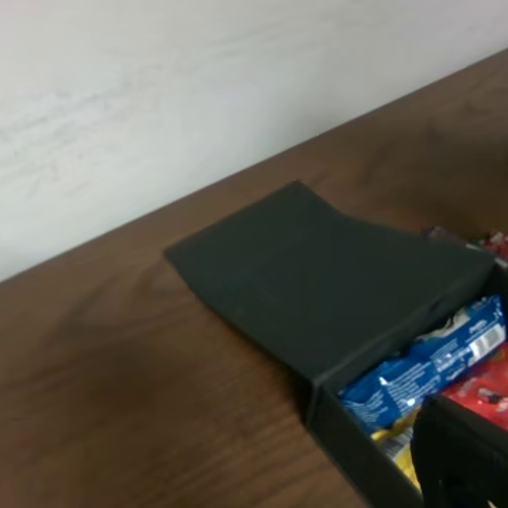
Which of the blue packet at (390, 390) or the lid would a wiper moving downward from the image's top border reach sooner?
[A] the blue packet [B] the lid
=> B
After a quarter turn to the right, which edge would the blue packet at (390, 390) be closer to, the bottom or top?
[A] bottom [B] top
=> A
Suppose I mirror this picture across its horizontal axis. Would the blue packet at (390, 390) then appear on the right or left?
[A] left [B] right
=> B
